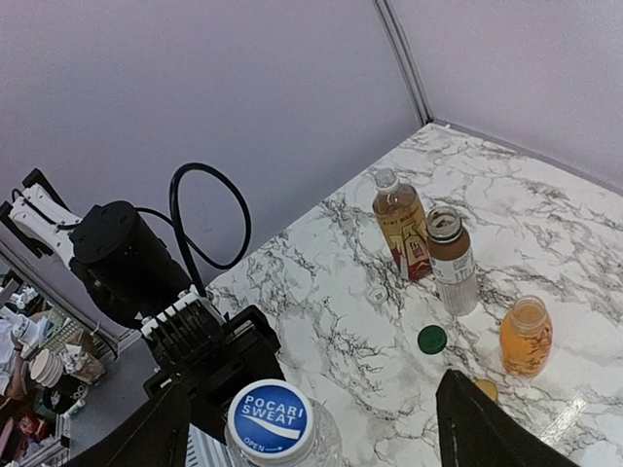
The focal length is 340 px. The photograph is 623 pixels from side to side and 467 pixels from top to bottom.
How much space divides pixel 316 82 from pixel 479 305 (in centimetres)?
56.1

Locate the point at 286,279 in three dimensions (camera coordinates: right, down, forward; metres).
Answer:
(-0.031, 0.093, 0.638)

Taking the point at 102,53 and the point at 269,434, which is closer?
the point at 269,434

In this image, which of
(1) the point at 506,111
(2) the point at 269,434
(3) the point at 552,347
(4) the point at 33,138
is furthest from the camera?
(1) the point at 506,111

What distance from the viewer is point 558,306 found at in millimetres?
347

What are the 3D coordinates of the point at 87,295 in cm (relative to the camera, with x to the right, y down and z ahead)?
(-51.7, 15.4, 68.1)

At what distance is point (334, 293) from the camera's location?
21.98 inches

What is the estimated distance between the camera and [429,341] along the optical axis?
40.9 cm

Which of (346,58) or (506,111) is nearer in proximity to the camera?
(506,111)

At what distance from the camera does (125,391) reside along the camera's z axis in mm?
614

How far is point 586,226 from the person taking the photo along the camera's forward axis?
392 millimetres

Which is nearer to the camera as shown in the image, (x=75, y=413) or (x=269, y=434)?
(x=269, y=434)

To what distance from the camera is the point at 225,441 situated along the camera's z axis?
0.181 m

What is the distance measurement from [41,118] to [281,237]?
1.884ft

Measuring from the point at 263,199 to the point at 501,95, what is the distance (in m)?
0.570

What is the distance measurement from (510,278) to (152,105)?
68.7 cm

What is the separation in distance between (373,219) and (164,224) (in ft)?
1.446

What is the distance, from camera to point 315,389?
445 millimetres

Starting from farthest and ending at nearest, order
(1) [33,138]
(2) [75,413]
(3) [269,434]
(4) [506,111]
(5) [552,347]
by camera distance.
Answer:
1. (2) [75,413]
2. (4) [506,111]
3. (1) [33,138]
4. (5) [552,347]
5. (3) [269,434]

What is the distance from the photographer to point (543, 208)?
0.459 m

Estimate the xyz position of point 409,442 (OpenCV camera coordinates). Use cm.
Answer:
(12.7, 25.1, 33.2)

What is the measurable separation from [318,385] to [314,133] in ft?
1.768

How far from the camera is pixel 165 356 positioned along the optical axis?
5.36 inches
